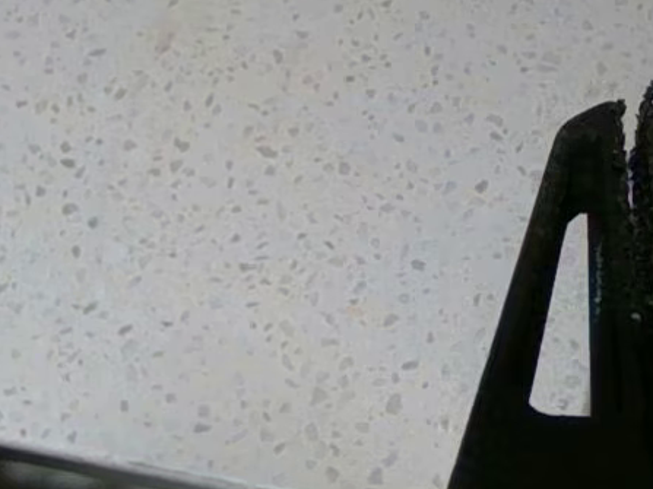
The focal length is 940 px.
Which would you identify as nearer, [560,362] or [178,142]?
[560,362]

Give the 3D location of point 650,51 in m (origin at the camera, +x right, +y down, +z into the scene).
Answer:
(0.102, -0.061, 0.284)

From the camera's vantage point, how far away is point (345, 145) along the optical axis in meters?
0.283

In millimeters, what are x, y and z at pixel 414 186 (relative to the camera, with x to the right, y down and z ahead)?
(26, -17, 275)

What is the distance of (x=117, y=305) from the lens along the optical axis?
0.889ft

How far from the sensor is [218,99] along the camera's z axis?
0.294 meters

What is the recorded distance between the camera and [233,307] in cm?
26.7

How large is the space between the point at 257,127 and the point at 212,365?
2.83 inches

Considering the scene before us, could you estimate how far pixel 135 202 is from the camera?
0.929 ft

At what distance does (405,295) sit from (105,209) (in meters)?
0.088

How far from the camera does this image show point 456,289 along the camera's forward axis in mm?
261

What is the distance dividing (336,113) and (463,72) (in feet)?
0.134

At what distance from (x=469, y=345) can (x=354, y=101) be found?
0.083 m

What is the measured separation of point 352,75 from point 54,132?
0.087m

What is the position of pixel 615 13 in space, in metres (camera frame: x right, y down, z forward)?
(0.092, -0.075, 0.291)

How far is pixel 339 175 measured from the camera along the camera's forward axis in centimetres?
27.9

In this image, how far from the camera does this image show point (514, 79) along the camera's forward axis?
11.24 inches

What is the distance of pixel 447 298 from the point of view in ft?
0.855

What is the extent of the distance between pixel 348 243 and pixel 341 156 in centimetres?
2.8
